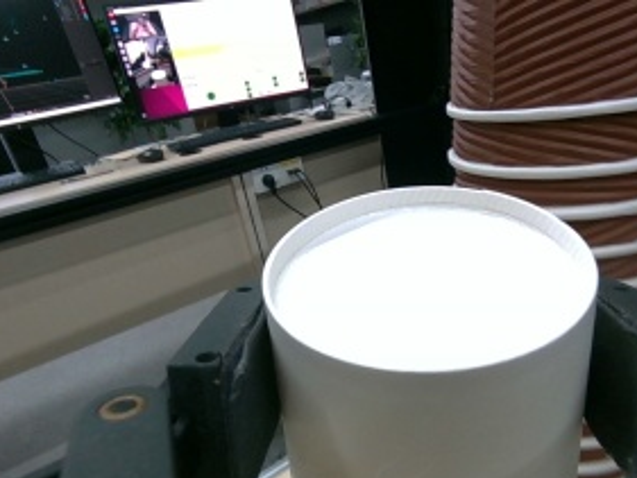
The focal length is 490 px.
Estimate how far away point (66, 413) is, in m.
1.569
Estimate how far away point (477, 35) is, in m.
0.162
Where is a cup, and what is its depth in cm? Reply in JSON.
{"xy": [429, 282], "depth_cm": 8.6}
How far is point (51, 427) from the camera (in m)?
1.520
